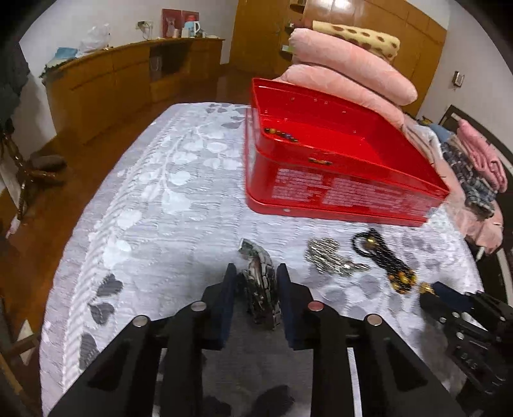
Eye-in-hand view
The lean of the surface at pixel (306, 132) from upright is 89°.
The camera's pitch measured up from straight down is 43°.
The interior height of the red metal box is 7 cm.
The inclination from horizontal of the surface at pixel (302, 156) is 90°.
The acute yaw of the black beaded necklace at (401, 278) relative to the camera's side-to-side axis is 60°.
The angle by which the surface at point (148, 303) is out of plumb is 90°.
